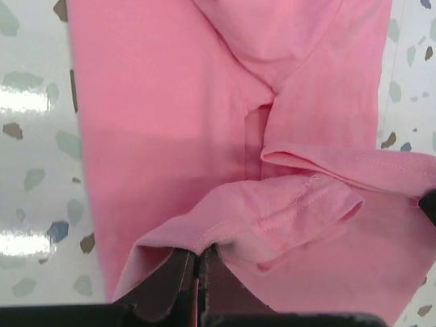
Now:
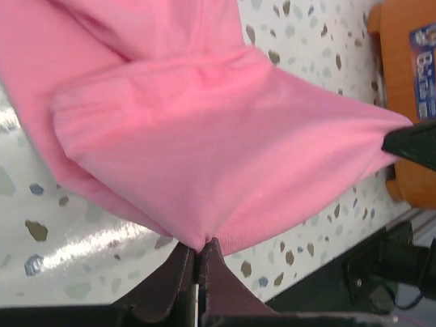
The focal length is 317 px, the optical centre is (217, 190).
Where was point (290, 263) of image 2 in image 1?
out of view
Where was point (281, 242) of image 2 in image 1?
out of view
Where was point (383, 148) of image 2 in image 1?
moved
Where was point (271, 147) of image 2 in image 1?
out of view
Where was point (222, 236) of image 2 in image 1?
moved
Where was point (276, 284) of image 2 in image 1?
out of view
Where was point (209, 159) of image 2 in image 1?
out of view
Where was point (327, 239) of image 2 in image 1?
out of view
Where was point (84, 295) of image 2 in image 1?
out of view
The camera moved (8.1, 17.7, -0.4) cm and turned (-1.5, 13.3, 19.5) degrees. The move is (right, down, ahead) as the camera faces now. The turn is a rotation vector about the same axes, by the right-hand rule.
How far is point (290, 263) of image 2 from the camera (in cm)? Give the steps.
Same point in image 1: out of view, so can't triangulate
Depth ≈ 39.5 cm
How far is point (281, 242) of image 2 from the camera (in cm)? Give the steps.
Same point in image 1: out of view, so can't triangulate
Depth ≈ 38.4 cm
